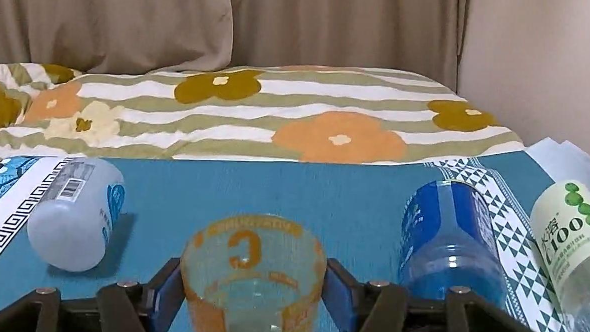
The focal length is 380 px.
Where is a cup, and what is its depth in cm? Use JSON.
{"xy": [251, 273], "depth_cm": 15.4}
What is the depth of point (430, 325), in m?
0.08
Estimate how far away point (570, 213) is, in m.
0.19
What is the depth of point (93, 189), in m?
0.25
